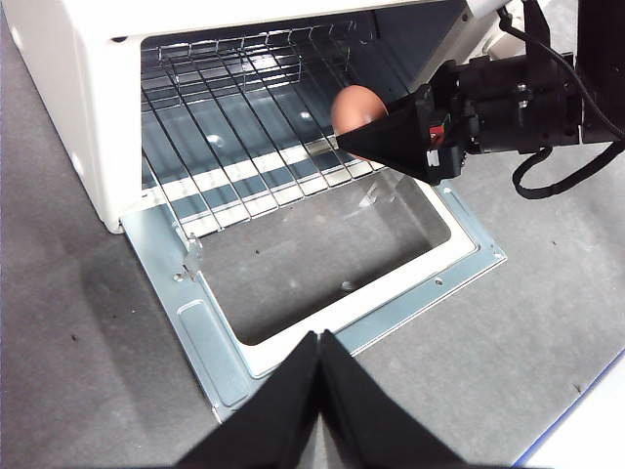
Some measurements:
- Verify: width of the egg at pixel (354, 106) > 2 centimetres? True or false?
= True.
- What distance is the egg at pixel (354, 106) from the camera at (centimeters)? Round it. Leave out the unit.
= 35
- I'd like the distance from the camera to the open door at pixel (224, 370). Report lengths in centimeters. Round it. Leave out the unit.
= 31
